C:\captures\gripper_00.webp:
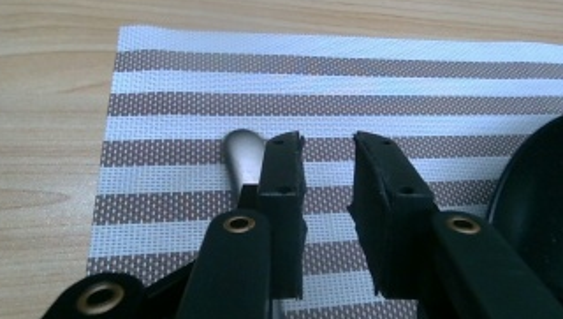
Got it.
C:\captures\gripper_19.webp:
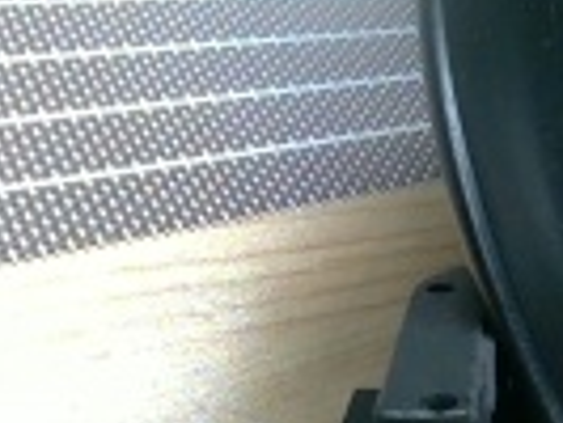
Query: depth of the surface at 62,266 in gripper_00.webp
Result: 0.129 metres
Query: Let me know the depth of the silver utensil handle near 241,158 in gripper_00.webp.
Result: 0.147 metres
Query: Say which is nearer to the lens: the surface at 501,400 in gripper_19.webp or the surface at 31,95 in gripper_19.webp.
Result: The surface at 501,400 in gripper_19.webp
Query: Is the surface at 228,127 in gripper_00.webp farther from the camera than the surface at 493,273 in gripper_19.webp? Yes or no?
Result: Yes
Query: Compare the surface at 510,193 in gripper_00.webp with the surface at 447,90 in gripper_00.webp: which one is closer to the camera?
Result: The surface at 510,193 in gripper_00.webp
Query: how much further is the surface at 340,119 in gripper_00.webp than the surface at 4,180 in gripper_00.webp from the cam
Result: 0.031 metres
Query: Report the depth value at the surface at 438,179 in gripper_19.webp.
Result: 0.173 metres
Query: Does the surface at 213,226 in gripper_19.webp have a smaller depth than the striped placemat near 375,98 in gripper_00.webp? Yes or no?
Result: Yes
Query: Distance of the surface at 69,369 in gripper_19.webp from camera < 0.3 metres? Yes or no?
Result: Yes
